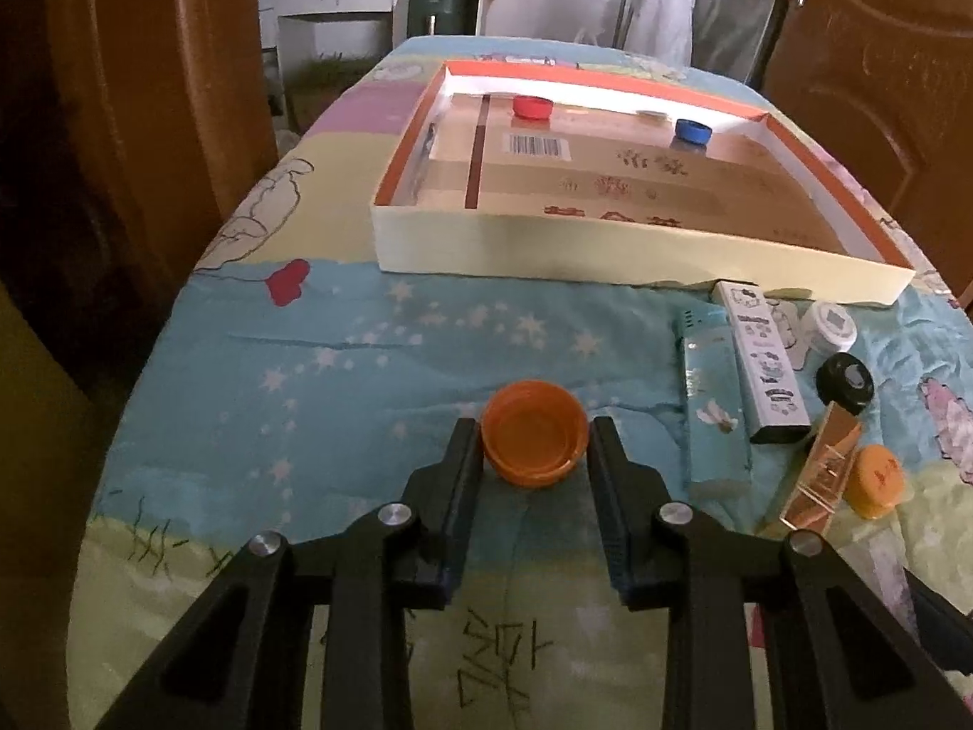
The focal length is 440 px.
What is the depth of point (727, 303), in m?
0.179
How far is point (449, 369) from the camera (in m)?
0.149
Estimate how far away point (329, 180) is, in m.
0.218
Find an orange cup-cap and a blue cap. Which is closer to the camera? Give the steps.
Orange cup-cap: at (535, 429), depth ≈ 11.9 cm
Blue cap: at (697, 133), depth ≈ 30.5 cm
Depths: 11.9 < 30.5
Closer: orange cup-cap
